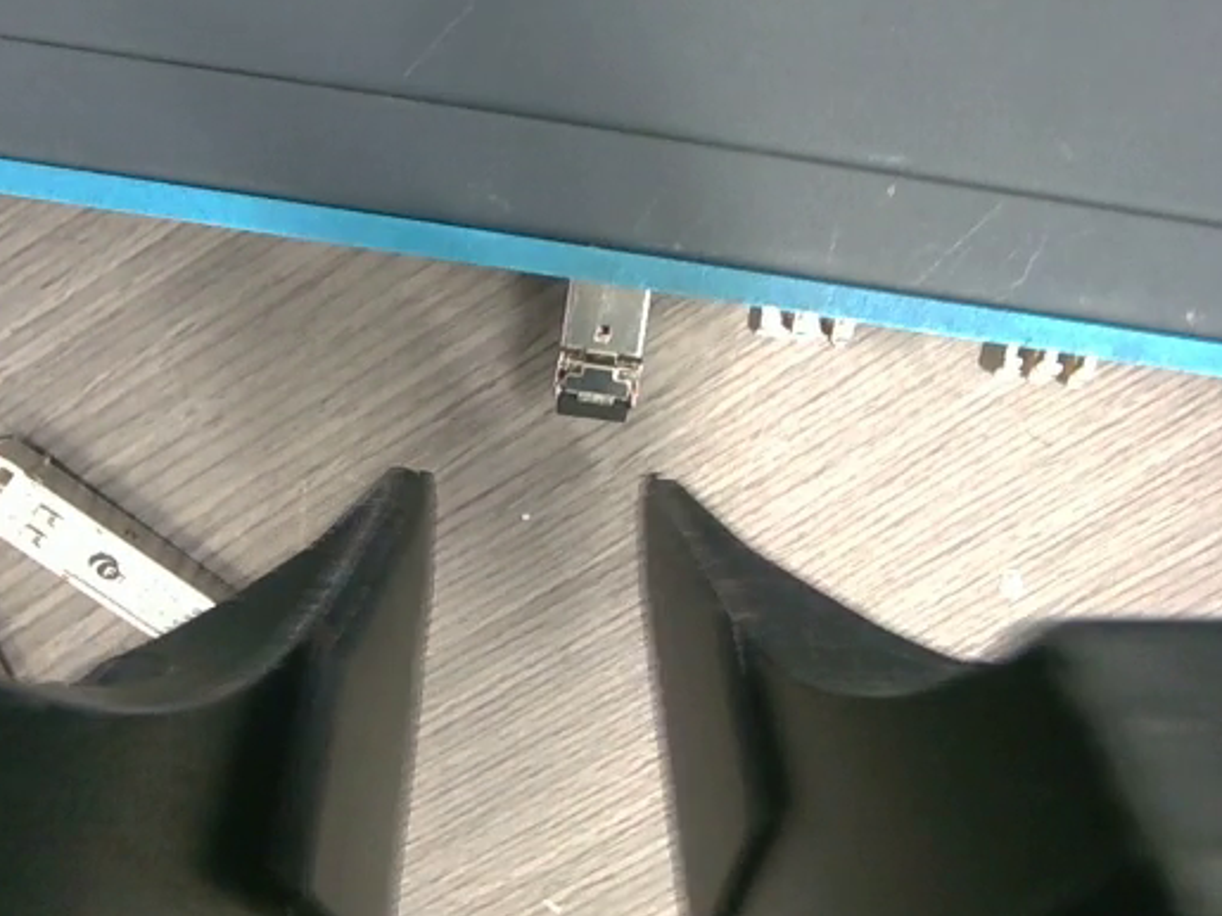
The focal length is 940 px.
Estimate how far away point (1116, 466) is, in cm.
17.8
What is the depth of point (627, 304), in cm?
16.9
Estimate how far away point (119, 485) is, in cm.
17.4
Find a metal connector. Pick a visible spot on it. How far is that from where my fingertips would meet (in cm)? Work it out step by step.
Where the fingertips would meet: pixel (534, 499), depth ≈ 14.9 cm
Metal connector: pixel (603, 342), depth ≈ 16.9 cm
Ahead = object depth - fingertip depth = 16.9 - 14.9 = 2.0 cm
Right of the fingertips ≈ 1.2 cm
Down from the fingertips ≈ -2.6 cm
Distance = √(ahead² + right² + down²) = √(2.0² + 1.2² + (-2.6)²) = 3.5 cm
